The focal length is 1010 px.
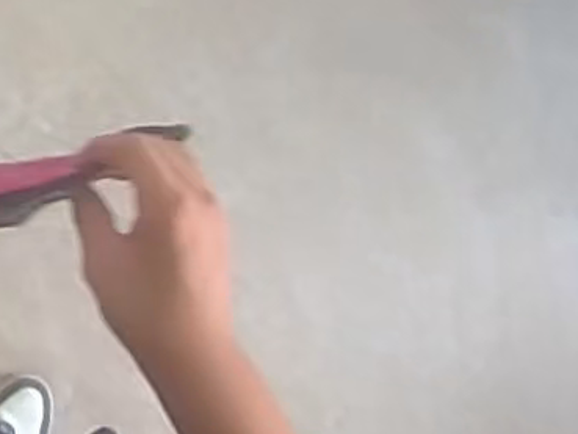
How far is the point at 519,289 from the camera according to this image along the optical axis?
1.943 metres

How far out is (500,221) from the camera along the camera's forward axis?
1.909 meters

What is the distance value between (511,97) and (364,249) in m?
0.386

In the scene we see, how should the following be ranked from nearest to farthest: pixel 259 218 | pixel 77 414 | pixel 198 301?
pixel 198 301, pixel 77 414, pixel 259 218

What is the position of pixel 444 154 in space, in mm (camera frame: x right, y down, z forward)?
(269, -110, 1866)

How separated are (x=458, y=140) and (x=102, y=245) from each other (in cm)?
139.3

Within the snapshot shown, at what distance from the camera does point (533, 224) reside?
1.930 metres

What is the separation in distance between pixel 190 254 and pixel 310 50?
1286 mm

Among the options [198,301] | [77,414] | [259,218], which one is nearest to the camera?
[198,301]

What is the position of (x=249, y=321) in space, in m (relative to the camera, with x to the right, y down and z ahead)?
(-0.060, 0.162, 1.572)

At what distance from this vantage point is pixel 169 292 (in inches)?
20.68

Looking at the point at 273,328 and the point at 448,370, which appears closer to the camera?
the point at 273,328

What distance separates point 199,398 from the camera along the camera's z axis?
52.6 cm

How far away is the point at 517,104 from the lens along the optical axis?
191.3 cm

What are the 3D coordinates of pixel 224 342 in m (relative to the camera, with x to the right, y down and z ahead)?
(-0.034, 0.066, 0.537)

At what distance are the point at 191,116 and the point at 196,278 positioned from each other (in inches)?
45.44

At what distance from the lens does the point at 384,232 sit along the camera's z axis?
184.0 centimetres

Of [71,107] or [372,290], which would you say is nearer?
[71,107]

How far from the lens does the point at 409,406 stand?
72.76 inches

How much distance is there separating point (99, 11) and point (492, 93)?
0.731 m

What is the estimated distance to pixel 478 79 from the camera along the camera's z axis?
1.882 metres

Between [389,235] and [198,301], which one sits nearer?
[198,301]

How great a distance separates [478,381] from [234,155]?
62.4cm
